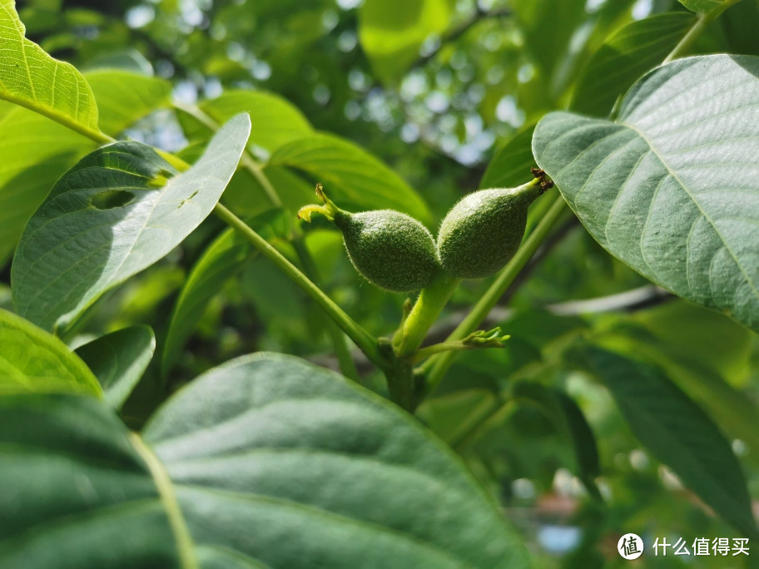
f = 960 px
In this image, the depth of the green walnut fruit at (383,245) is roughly 20.0 centimeters.
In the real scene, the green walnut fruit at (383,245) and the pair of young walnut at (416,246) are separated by 0.7 centimeters, point to point.
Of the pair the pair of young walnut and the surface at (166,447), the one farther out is the pair of young walnut.
